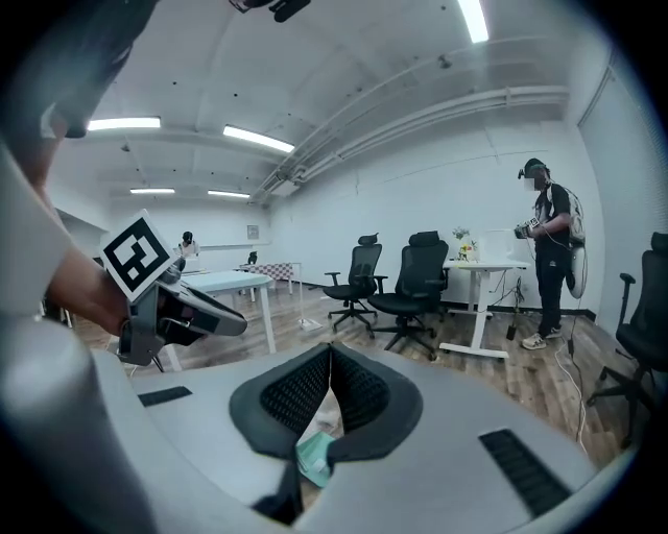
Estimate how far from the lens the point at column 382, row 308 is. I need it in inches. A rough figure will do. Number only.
48
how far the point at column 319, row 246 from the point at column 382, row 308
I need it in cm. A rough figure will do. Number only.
290
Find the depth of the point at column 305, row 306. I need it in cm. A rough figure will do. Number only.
267
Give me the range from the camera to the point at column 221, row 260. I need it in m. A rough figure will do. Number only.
4.73
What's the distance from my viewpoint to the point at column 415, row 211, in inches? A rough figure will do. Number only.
88
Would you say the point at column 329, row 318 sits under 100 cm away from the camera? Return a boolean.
false
